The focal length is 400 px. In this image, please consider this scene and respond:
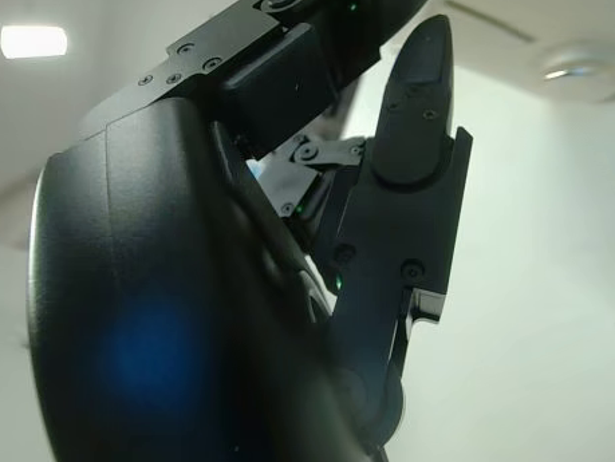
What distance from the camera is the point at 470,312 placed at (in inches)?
10.34

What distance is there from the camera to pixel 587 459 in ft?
0.564

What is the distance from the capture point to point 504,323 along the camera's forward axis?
23.3 cm

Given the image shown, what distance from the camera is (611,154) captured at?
0.181 metres

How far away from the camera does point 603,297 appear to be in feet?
0.575

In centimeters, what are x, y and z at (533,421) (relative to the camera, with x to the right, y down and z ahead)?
(11.6, 9.8, 20.2)

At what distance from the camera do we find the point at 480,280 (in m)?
0.259

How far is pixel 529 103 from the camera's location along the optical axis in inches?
9.51

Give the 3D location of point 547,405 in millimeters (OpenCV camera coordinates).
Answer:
(120, 87, 196)

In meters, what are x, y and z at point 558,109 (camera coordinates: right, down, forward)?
(0.146, -0.071, 0.218)

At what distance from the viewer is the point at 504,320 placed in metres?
0.233

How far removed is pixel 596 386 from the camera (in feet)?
0.567
